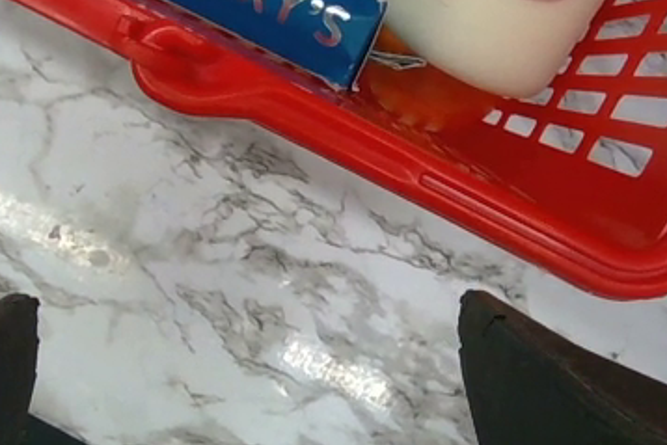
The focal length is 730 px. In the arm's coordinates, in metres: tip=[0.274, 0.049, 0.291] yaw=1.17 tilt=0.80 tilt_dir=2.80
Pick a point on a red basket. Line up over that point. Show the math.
Red basket: pixel (619, 179)
Where the gripper would land: (295, 206)
Gap right in the image ~ 0.105 m
Gap up in the image ~ 0.022 m
Image right, in the arm's axes = (cos(yaw), sin(yaw)) = (cos(1.17), sin(1.17)) = (0.390, 0.921)
Image up, in the arm's axes = (-sin(yaw), cos(yaw)) = (-0.921, 0.390)
Move = gap right * image right + gap up * image up = 0.105 * (0.390, 0.921) + 0.022 * (-0.921, 0.390) = (0.021, 0.105) m
Goal = tip + move = (0.274, 0.049) + (0.021, 0.105) = (0.295, 0.154) m
Length of the move = sqrt(0.021**2 + 0.105**2) = 0.107 m
Already lined up (within 0.02 m)? 0.107 >= 0.02, so no
